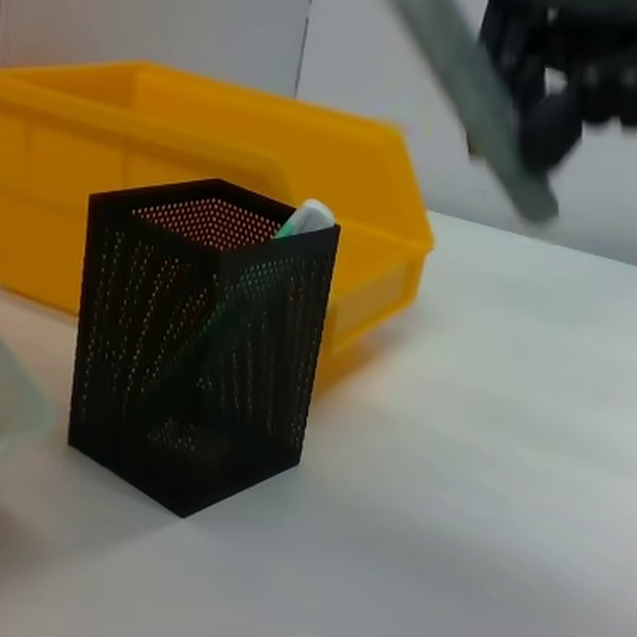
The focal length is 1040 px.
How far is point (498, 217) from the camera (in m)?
0.917
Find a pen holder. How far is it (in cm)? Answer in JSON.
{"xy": [203, 341], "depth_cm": 37.3}
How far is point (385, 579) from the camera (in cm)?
38.0
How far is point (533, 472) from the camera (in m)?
0.477
